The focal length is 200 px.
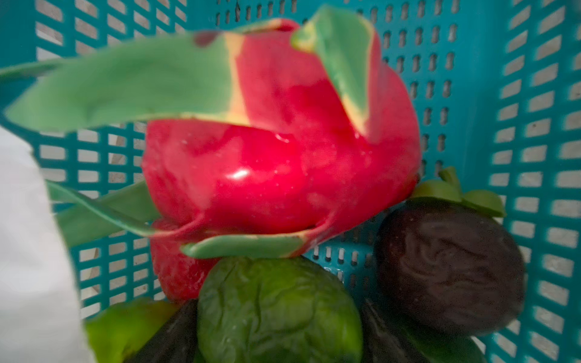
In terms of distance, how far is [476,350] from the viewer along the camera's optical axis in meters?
0.101

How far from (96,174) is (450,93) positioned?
0.221m

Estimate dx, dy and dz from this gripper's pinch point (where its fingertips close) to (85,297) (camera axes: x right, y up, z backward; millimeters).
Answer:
(-121, -10, -32)

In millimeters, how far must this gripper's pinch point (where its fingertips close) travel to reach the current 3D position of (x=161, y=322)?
65

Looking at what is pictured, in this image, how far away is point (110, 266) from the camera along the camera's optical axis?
0.139m

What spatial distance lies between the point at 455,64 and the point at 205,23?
181 mm

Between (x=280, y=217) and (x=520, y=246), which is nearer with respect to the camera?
(x=280, y=217)

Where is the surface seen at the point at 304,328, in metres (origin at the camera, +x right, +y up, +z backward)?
(0.008, -0.043, -0.068)

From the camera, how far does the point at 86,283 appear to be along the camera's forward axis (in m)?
0.124

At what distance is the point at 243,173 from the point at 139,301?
4.50 inches

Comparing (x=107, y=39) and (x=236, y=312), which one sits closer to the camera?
(x=236, y=312)

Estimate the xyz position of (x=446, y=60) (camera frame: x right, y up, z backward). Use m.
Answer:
(0.101, 0.076, -0.124)

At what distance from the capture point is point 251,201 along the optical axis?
0.212 feet

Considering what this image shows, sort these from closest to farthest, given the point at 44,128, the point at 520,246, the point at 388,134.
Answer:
the point at 44,128, the point at 388,134, the point at 520,246

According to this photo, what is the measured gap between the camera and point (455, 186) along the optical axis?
0.103m

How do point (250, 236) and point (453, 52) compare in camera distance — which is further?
point (453, 52)

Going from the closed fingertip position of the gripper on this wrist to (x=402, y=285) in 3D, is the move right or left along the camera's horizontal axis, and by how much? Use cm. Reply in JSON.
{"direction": "right", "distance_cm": 5.5}

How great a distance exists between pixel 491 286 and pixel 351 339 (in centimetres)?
6.0

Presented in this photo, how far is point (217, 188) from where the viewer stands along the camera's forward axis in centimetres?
6.4

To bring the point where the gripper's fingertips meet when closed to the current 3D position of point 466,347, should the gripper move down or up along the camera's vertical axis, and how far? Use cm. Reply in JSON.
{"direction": "down", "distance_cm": 2.0}

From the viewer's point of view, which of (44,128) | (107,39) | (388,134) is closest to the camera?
(44,128)

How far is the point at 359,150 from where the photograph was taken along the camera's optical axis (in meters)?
0.062

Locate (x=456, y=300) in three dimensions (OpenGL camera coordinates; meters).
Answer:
(0.071, -0.041, -0.082)

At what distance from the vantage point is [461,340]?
0.332 ft

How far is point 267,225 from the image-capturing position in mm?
71

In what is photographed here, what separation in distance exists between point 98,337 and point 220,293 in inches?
2.68

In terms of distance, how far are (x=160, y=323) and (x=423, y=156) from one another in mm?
177
